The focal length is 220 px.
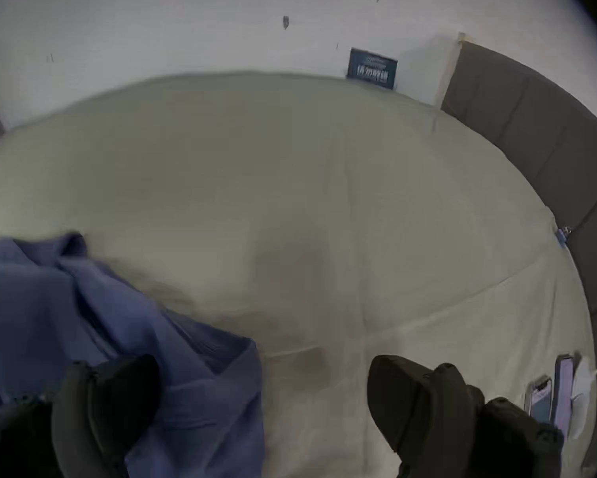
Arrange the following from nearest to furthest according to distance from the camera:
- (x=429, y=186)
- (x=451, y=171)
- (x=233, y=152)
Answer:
(x=233, y=152), (x=429, y=186), (x=451, y=171)

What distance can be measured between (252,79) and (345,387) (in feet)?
1.786

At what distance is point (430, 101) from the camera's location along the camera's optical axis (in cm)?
67.1

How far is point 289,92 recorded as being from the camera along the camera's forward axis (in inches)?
14.67

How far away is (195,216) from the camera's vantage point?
0.520 feet

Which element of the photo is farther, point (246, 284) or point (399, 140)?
point (399, 140)

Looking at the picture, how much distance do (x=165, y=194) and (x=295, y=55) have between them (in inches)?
27.61

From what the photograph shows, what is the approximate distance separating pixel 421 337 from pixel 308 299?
3.51 inches

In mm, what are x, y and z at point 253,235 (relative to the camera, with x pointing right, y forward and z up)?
(-32, 159, 3)

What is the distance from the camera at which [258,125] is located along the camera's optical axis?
0.859 feet

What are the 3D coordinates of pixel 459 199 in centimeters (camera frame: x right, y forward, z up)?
(22.0, 25.6, 5.6)

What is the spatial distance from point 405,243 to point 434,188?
0.415ft

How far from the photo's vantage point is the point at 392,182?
0.775 feet

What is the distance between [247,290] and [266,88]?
401 mm

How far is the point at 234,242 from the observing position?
0.152m

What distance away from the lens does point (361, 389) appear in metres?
0.111

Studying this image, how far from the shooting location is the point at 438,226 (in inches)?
8.31

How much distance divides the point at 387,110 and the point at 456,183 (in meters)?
0.248

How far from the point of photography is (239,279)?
0.450ft

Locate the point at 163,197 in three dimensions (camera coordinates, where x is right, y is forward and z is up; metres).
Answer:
(-0.112, 0.163, 0.036)

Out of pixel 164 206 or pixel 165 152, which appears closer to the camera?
pixel 164 206

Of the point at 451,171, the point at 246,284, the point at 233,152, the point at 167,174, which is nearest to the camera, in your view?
the point at 246,284
